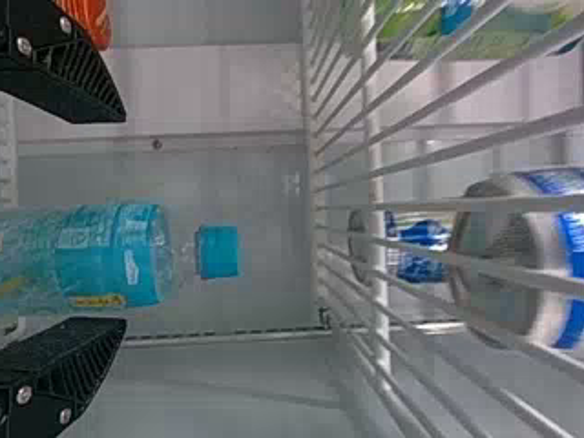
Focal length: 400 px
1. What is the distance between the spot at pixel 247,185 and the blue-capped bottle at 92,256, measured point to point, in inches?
8.1 inches
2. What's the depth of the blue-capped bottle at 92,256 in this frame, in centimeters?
19.5 centimeters
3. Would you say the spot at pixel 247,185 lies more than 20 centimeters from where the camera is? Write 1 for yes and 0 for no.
1
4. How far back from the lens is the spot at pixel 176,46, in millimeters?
371 millimeters
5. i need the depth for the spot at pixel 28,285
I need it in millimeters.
197 millimeters
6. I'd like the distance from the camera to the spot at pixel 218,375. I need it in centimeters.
27.7 centimeters
